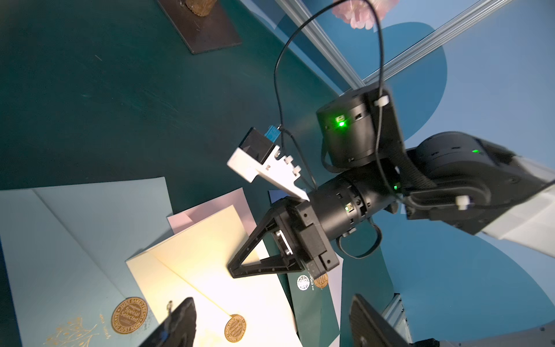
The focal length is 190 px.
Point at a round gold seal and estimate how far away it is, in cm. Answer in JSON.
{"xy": [130, 312], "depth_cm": 16.3}
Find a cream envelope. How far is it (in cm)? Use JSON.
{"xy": [193, 256], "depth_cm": 20.7}
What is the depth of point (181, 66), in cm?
26.1
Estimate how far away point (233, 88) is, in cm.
32.2
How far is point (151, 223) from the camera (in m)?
0.191
